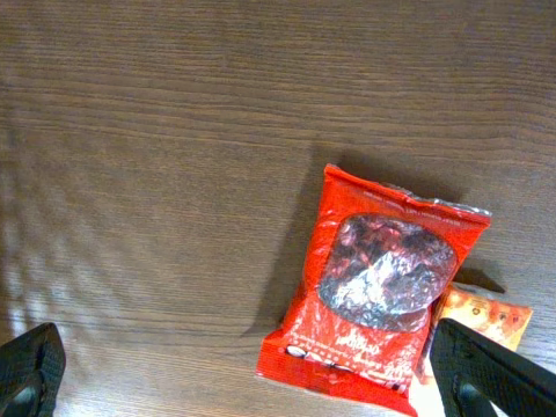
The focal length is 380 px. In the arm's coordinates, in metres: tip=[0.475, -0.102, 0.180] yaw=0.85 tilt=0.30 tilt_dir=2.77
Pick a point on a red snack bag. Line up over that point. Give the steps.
Red snack bag: at (392, 239)
Where the gripper would land: (275, 210)
Offset right in the picture ≈ 0.078 m
Offset up in the picture ≈ -0.011 m
Picture right, in the arm's axes = (cos(yaw), sin(yaw)) = (cos(0.85), sin(0.85)) = (0.660, 0.751)
Picture up, in the arm's axes = (-sin(yaw), cos(yaw)) = (-0.751, 0.660)
Move = offset right × picture right + offset up × picture up = 0.078 × (0.660, 0.751) + (-0.011) × (-0.751, 0.660) = (0.060, 0.051) m
New position = tip + move = (0.475, -0.102) + (0.060, 0.051) = (0.535, -0.051) m
Distance to move = √(0.060² + 0.051²) = 0.079 m
Already lined up (within 0.02 m)? 0.079 ≥ 0.02, so no
